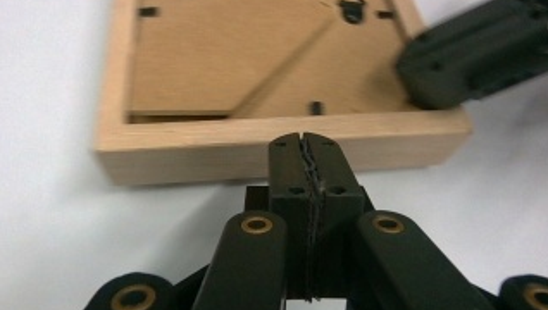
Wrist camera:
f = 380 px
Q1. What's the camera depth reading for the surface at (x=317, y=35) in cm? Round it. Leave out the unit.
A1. 13

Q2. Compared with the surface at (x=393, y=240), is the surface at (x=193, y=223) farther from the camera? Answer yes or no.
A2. Yes.

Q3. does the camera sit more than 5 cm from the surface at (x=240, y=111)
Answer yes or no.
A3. Yes.

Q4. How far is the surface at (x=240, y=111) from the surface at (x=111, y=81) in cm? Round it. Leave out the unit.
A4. 4

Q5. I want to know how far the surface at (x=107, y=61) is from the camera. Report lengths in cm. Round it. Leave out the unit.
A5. 12

